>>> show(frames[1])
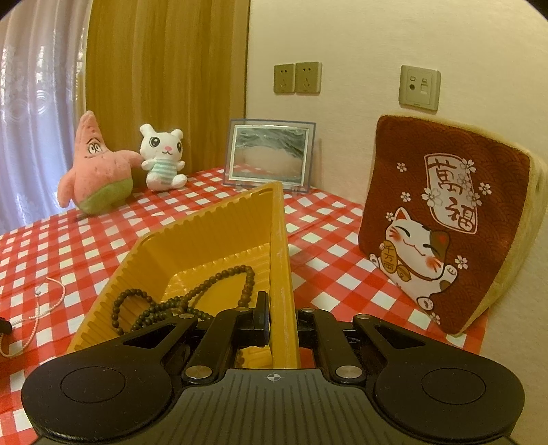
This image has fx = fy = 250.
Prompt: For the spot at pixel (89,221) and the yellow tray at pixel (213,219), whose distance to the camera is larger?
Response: Comparing how far the spot at pixel (89,221) and the yellow tray at pixel (213,219) are from the camera, the farther is the spot at pixel (89,221).

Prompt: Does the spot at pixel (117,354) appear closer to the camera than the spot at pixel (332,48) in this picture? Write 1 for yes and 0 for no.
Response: 1

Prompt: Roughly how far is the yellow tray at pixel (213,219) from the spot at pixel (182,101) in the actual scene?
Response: The distance from the yellow tray at pixel (213,219) to the spot at pixel (182,101) is 21.6 inches.

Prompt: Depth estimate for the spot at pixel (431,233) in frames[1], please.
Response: The distance between the lens and the spot at pixel (431,233) in frames[1] is 10.5 inches.

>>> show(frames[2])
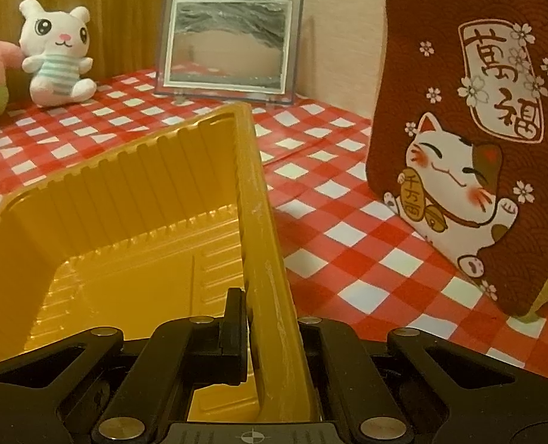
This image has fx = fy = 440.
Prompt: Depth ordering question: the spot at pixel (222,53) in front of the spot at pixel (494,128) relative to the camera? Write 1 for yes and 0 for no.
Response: 0

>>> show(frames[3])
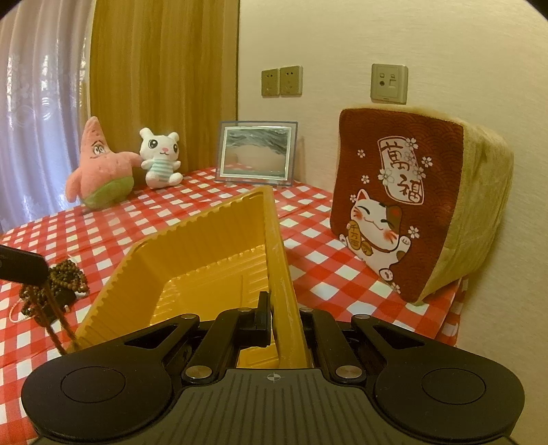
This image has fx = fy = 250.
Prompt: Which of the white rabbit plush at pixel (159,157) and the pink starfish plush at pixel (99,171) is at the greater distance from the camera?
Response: Of the white rabbit plush at pixel (159,157) and the pink starfish plush at pixel (99,171), the one sitting further away is the white rabbit plush.

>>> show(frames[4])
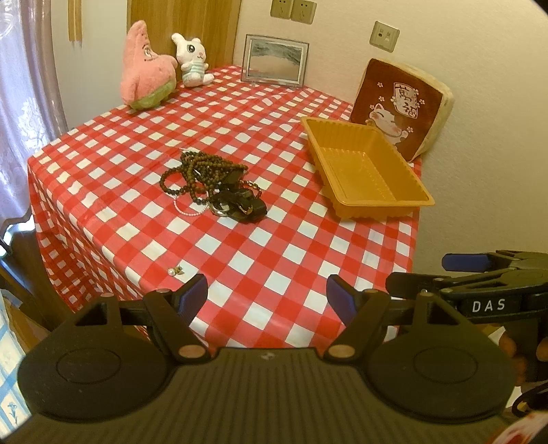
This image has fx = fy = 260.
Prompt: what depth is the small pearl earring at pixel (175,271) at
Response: The picture puts the small pearl earring at pixel (175,271) at a depth of 12.1 inches.

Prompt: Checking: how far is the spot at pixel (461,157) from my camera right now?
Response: The spot at pixel (461,157) has a depth from the camera of 27.8 inches.

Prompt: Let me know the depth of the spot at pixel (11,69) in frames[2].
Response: From where the picture was taken, the spot at pixel (11,69) in frames[2] is about 23.0 inches away.

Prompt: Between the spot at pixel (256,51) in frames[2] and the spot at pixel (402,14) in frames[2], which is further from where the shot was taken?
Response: As for the spot at pixel (402,14) in frames[2] and the spot at pixel (256,51) in frames[2], the farther away is the spot at pixel (256,51) in frames[2].

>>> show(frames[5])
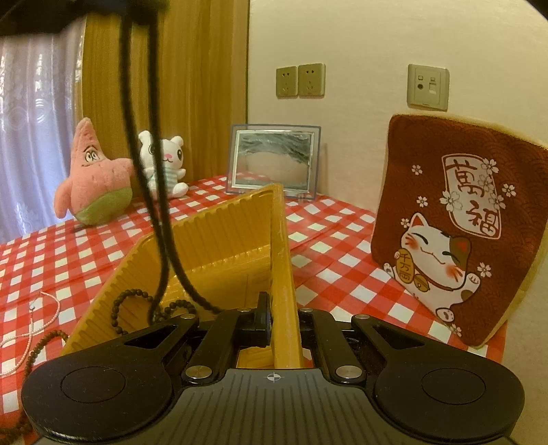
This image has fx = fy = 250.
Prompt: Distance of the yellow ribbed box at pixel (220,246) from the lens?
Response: The z-distance from the camera to the yellow ribbed box at pixel (220,246) is 11.8 inches.

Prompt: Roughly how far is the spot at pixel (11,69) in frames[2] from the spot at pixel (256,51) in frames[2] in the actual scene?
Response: The vector from the spot at pixel (11,69) in frames[2] to the spot at pixel (256,51) in frames[2] has a length of 15.4 inches.

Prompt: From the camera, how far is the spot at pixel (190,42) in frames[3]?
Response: The depth of the spot at pixel (190,42) in frames[3] is 24.0 inches.

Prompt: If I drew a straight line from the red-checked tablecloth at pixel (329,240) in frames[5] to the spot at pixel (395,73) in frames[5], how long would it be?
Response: The distance separating the red-checked tablecloth at pixel (329,240) in frames[5] and the spot at pixel (395,73) in frames[5] is roughly 14.5 inches.

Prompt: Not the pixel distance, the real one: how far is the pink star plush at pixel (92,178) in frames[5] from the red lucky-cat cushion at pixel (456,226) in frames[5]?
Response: The red lucky-cat cushion at pixel (456,226) in frames[5] lies at a distance from the pink star plush at pixel (92,178) in frames[5] of about 24.6 inches.

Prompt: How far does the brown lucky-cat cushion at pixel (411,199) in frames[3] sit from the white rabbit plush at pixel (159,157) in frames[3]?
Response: The white rabbit plush at pixel (159,157) in frames[3] and the brown lucky-cat cushion at pixel (411,199) in frames[3] sit about 24.7 inches from each other.

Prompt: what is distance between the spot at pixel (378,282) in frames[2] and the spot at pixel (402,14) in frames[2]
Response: A straight line from the spot at pixel (378,282) in frames[2] to the spot at pixel (402,14) in frames[2] would be 8.9 inches long.

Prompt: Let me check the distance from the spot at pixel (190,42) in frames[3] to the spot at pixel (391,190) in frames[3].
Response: Straight-line distance, the spot at pixel (190,42) in frames[3] to the spot at pixel (391,190) in frames[3]: 30.1 inches.

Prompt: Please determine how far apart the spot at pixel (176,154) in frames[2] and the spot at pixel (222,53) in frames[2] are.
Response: A string stretched from the spot at pixel (176,154) in frames[2] to the spot at pixel (222,53) in frames[2] would measure 15.7 inches.

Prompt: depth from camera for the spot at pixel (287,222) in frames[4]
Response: The estimated depth of the spot at pixel (287,222) in frames[4] from the camera is 15.8 inches.

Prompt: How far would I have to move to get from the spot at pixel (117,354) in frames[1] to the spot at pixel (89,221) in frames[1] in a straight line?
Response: As the crow flies, the spot at pixel (117,354) in frames[1] to the spot at pixel (89,221) in frames[1] is 22.5 inches.

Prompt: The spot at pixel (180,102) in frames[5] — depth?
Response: The spot at pixel (180,102) in frames[5] sits 24.0 inches from the camera.

